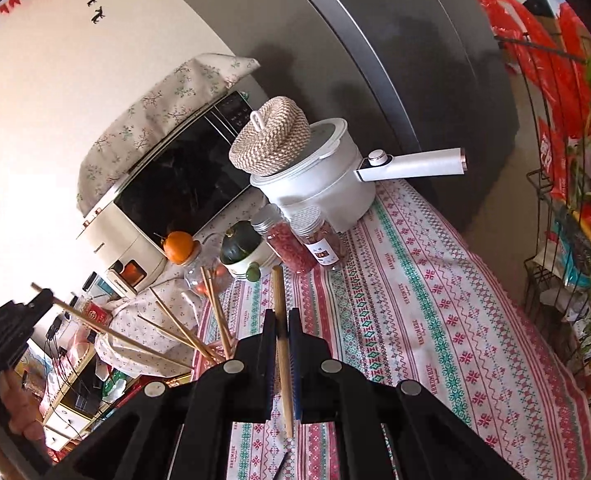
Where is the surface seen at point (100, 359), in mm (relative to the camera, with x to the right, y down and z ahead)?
(-898, 540, 816)

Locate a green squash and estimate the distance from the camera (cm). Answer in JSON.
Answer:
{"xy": [242, 251], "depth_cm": 56.6}

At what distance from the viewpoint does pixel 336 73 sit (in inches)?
20.79

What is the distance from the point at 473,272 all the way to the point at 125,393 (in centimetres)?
133.7

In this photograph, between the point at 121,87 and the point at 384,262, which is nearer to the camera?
the point at 384,262

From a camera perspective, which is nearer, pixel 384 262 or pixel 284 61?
pixel 384 262

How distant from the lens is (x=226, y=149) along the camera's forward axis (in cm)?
65.7

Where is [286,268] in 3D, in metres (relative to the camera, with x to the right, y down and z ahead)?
(-0.020, 0.065, 0.572)

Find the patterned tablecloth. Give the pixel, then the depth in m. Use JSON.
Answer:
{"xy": [431, 313], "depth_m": 0.310}

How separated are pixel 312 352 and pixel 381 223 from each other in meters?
0.459

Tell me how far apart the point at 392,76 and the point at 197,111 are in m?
0.487

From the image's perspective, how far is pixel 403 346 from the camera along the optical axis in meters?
0.301

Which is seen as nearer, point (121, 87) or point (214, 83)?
point (214, 83)

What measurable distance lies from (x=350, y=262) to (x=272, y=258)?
6.85 inches

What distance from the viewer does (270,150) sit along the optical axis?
0.423 metres

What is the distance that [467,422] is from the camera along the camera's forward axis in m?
0.176

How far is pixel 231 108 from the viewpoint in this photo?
24.23 inches

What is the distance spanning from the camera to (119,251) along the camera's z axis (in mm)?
671

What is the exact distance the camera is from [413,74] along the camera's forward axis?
0.441 m
